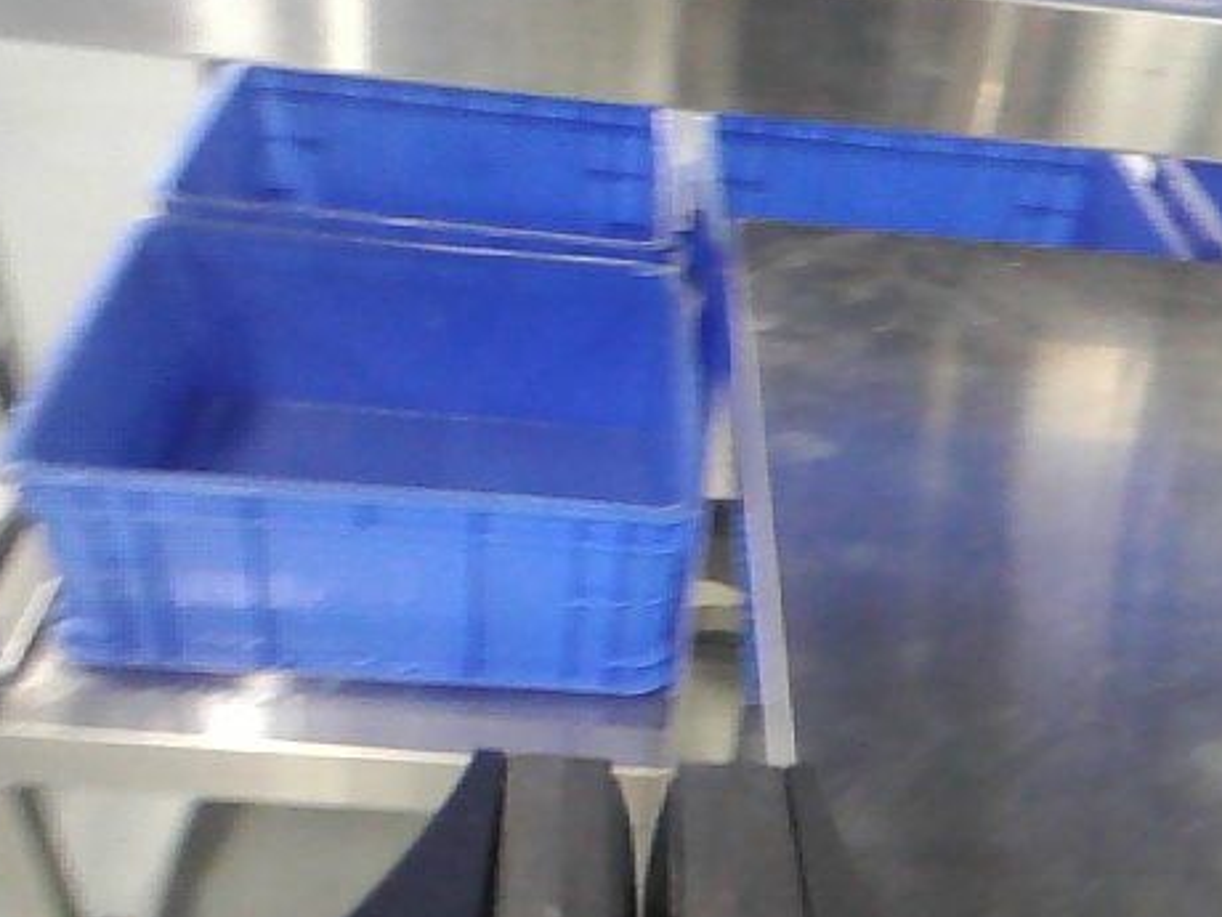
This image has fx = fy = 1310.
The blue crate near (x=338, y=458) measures 421 millimeters across.
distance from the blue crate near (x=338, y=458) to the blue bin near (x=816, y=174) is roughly 513 millimeters
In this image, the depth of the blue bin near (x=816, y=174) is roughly 1205 millimeters.
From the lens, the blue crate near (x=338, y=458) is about 1062 millimeters away.
